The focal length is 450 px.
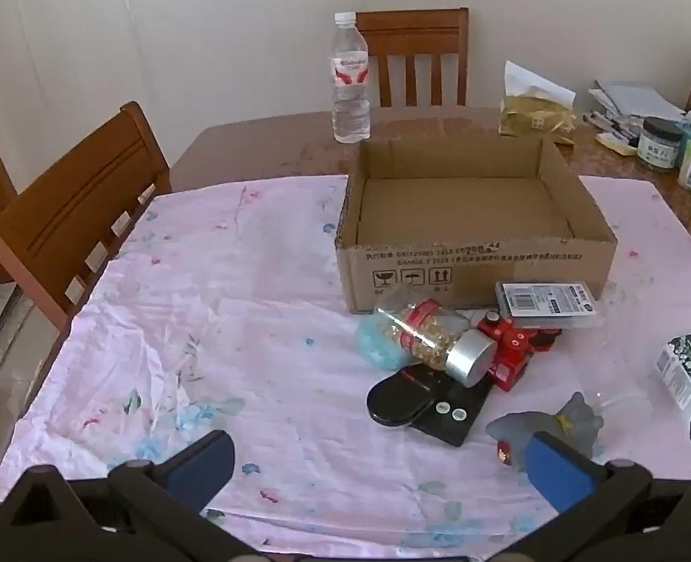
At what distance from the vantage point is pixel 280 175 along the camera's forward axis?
0.657 metres

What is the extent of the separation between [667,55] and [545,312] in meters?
1.547

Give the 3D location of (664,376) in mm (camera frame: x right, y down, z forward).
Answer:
(268, 75, 300)

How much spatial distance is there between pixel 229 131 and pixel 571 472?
0.870 metres

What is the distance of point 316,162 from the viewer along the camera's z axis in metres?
0.675

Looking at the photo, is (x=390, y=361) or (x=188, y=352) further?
(x=188, y=352)

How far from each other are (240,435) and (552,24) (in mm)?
1503

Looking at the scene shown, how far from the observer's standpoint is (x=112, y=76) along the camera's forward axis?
136.6 cm

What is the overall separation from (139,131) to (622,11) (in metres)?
1.493

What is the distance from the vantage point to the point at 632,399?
25.7cm

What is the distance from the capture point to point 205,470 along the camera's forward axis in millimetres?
115

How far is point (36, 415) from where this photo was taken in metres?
0.358

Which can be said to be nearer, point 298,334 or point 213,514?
point 213,514

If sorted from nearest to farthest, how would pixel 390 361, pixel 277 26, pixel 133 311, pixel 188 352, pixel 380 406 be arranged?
pixel 380 406
pixel 390 361
pixel 188 352
pixel 133 311
pixel 277 26

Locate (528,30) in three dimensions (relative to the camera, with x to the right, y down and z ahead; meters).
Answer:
(0.574, -0.845, 1.216)

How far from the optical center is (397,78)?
4.370ft

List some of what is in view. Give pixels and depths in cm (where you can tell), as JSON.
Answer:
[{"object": "tissue box", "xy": [536, 111], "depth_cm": 65.3}, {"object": "water bottle", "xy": [350, 83]}, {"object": "black scale", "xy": [428, 402], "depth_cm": 31.7}, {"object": "red toy", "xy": [510, 348], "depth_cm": 30.9}, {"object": "silver lid", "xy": [472, 359], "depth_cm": 29.0}, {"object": "flat grey case", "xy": [544, 297], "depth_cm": 35.2}]

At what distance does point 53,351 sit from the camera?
429 mm
